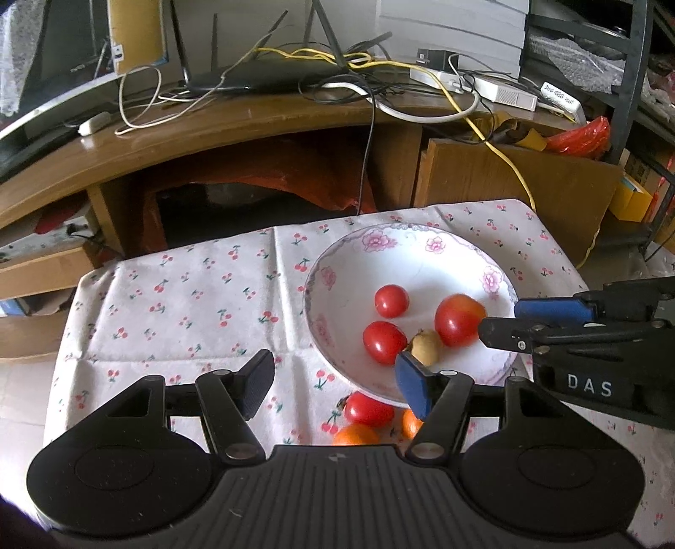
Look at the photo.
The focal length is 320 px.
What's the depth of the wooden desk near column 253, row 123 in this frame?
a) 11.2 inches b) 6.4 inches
a
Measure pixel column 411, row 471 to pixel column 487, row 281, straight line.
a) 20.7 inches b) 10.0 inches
b
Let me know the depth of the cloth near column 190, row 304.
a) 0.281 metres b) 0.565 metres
a
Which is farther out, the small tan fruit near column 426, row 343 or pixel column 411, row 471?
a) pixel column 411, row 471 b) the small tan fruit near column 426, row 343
b
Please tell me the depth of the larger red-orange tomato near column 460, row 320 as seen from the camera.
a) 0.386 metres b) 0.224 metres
b
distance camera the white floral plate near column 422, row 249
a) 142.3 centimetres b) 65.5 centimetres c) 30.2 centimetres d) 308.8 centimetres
c
